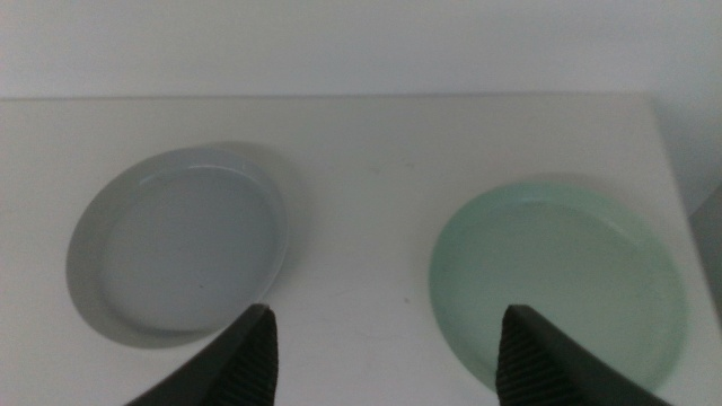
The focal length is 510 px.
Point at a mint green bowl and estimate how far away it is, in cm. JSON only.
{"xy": [545, 247], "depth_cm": 41.1}
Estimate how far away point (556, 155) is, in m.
0.458
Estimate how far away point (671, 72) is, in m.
0.471
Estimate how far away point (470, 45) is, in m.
0.459
